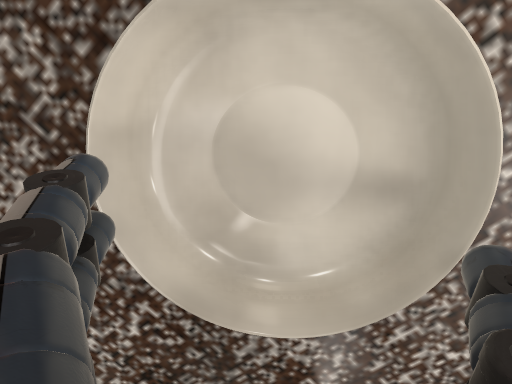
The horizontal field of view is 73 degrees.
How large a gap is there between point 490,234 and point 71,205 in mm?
248

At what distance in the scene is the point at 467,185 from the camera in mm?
176

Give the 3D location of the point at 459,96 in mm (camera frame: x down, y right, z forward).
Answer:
(-44, 95, 162)

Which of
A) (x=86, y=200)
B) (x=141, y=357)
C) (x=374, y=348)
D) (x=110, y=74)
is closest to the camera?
(x=86, y=200)

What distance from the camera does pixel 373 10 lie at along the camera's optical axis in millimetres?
156

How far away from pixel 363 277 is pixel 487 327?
0.13m

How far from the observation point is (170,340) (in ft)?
0.96

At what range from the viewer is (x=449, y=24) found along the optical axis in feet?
0.46

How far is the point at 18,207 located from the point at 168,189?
0.434 feet

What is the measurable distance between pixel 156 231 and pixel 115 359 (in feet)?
0.55

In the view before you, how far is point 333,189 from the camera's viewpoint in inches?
8.63

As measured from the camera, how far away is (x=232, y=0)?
15.9cm

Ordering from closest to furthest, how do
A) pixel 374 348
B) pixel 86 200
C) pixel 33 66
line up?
pixel 86 200 < pixel 33 66 < pixel 374 348

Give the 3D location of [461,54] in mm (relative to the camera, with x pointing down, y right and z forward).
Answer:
(-58, 86, 146)

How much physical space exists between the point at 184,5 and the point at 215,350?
0.26 m

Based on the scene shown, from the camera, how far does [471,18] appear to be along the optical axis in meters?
0.18

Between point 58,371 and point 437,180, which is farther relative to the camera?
point 437,180

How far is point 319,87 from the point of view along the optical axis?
0.19m

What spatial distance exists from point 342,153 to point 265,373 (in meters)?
0.21

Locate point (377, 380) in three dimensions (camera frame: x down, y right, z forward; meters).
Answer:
(0.159, 0.103, 0.294)

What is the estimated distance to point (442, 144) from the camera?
184 mm

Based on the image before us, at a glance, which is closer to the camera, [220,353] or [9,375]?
[9,375]
